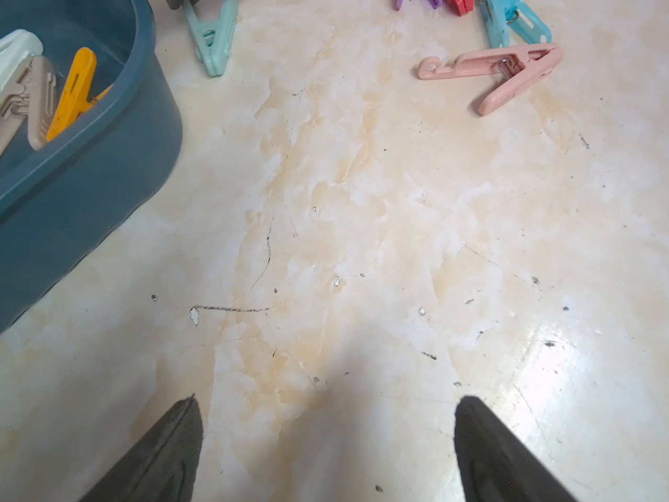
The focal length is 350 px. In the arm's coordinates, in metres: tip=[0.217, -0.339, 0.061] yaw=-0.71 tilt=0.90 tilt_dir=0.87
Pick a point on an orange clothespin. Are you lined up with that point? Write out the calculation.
Orange clothespin: at (76, 100)
Where the gripper would land if lowered straight down: (322, 415)
Gap right in the picture ≈ -0.122 m
Gap up in the picture ≈ 0.134 m
Picture right, in the arm's axes = (cos(yaw), sin(yaw)) = (cos(-0.71), sin(-0.71)) = (0.758, -0.652)
Picture up, in the arm's axes = (-sin(yaw), cos(yaw)) = (0.652, 0.758)
Move = gap right × picture right + gap up × picture up = -0.122 × (0.758, -0.652) + 0.134 × (0.652, 0.758) = (-0.005, 0.181) m
New position = tip + move = (0.217, -0.339) + (-0.005, 0.181) = (0.212, -0.158) m
Distance to move = √((-0.005)² + 0.181²) = 0.181 m
Lined up (within 0.02 m)? 0.181 ≥ 0.02, so no
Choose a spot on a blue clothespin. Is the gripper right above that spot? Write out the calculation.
Blue clothespin: at (507, 11)
Where the gripper would land if lowered straight down: (322, 415)
Gap right in the picture ≈ 0.115 m
Gap up in the picture ≈ 0.205 m
Picture right, in the arm's axes = (cos(yaw), sin(yaw)) = (cos(-0.71), sin(-0.71)) = (0.758, -0.652)
Picture up, in the arm's axes = (-sin(yaw), cos(yaw)) = (0.652, 0.758)
Move = gap right × picture right + gap up × picture up = 0.115 × (0.758, -0.652) + 0.205 × (0.652, 0.758) = (0.221, 0.080) m
New position = tip + move = (0.217, -0.339) + (0.221, 0.080) = (0.438, -0.259) m
Distance to move = √(0.221² + 0.080²) = 0.235 m
Lined up (within 0.02 m)? 0.235 ≥ 0.02, so no
